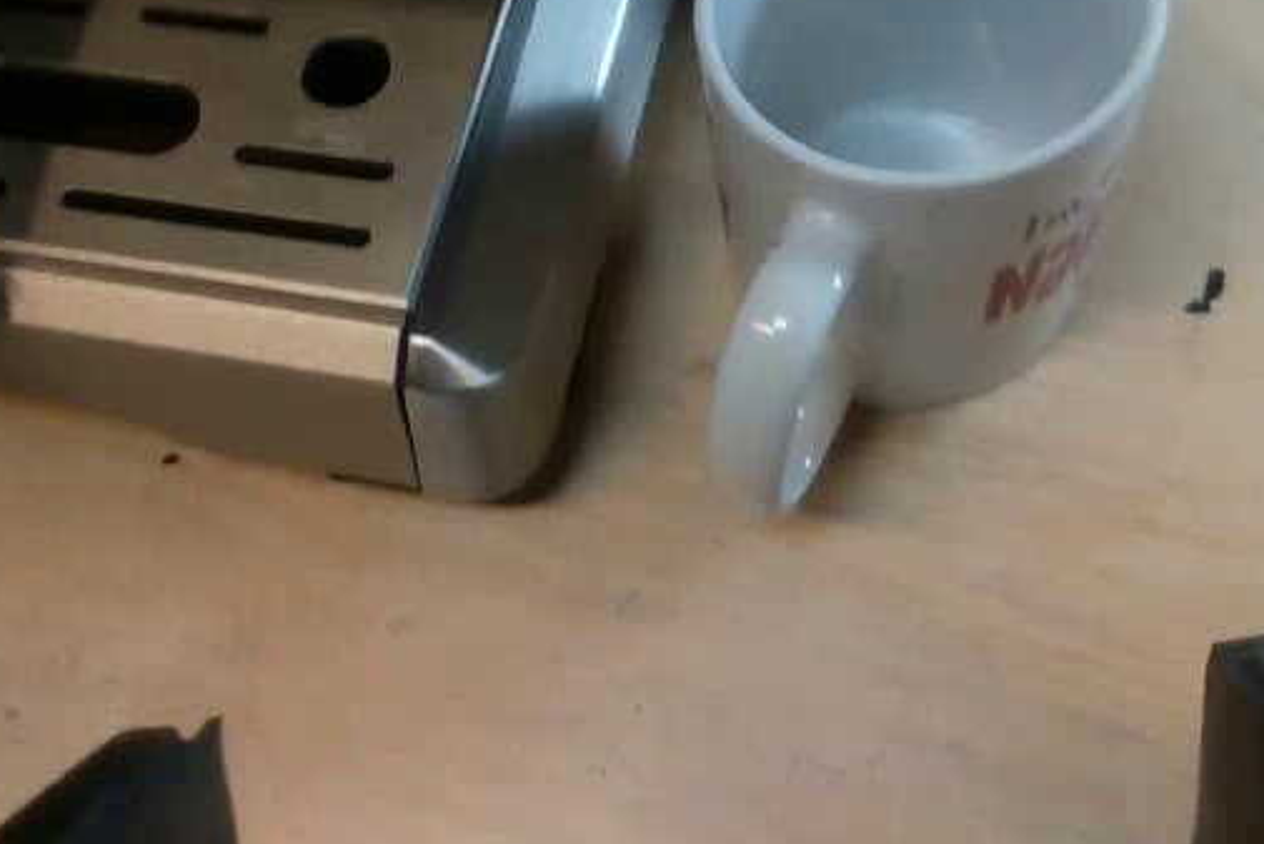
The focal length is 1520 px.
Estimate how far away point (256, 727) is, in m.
0.328
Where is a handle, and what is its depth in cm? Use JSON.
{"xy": [792, 361], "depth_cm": 26.3}
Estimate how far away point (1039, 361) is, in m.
0.345
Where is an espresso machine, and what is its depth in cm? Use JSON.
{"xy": [221, 149], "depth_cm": 31.7}
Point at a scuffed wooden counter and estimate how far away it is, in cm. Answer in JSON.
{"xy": [596, 674], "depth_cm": 32.5}
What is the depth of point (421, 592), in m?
0.337
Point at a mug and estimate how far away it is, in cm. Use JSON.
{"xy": [922, 98], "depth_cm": 35.2}
